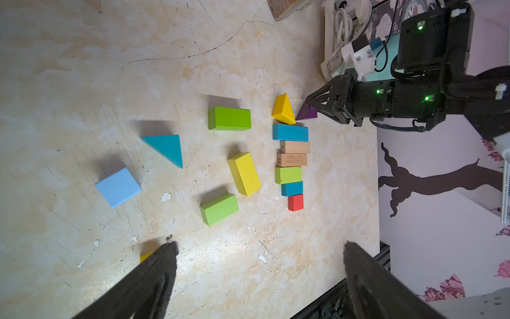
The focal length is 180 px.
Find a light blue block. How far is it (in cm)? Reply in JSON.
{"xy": [285, 132], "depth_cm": 35.1}
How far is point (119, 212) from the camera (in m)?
0.211
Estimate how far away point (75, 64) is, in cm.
19.2
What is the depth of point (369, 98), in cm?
28.7
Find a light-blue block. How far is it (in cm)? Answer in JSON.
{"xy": [119, 186], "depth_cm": 18.8}
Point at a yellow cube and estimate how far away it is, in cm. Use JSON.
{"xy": [241, 164], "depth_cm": 27.5}
